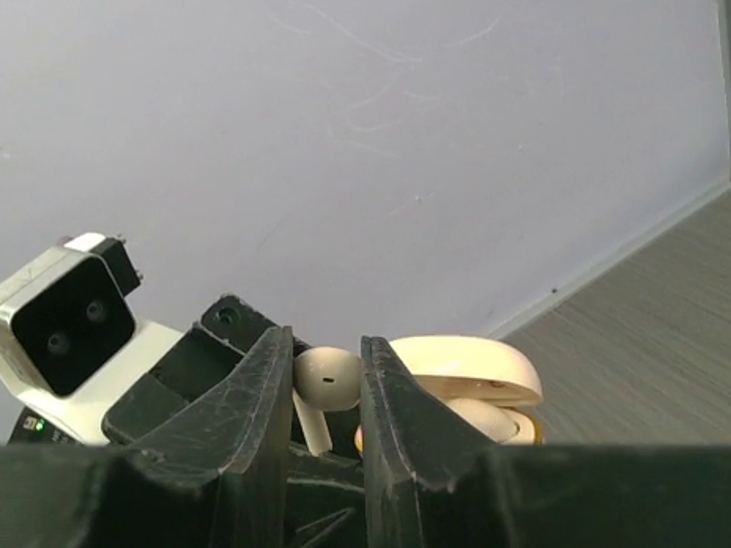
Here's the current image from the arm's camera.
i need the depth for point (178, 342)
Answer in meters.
0.231 m
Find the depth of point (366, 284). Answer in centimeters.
68.3 cm
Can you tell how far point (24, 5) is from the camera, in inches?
18.3 in
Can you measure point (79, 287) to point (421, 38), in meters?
0.475 m
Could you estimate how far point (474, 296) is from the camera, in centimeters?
74.7 cm
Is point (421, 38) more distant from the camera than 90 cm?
no
